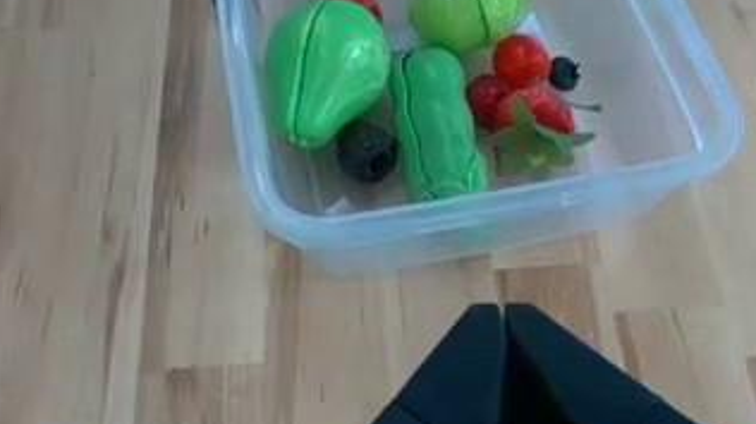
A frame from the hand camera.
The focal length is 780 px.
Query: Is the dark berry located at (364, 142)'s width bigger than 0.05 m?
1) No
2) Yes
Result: 1
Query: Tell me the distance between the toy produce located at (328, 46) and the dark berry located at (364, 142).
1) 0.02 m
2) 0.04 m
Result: 2
